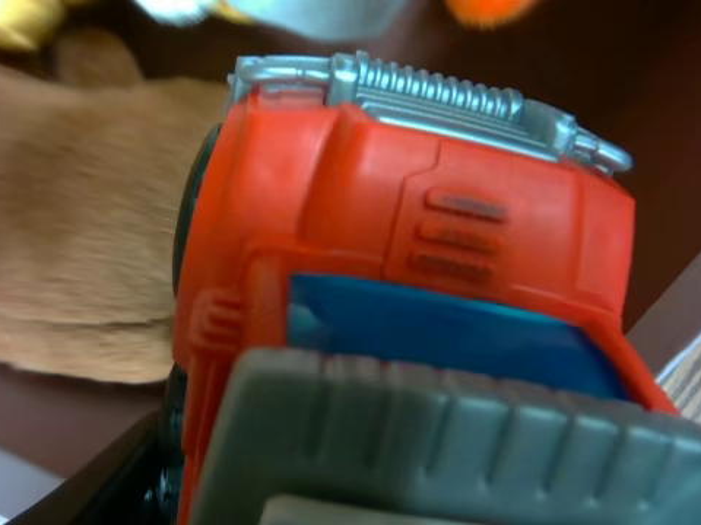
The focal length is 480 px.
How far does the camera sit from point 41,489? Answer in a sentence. Relative to the camera, point 41,489 sits at a depth of 110 millimeters.
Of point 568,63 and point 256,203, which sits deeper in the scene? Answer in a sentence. Of the two, point 568,63 and point 256,203, the farther is point 568,63.
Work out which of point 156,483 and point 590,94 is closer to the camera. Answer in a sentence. Of point 156,483 and point 590,94, the camera is closer to point 156,483.
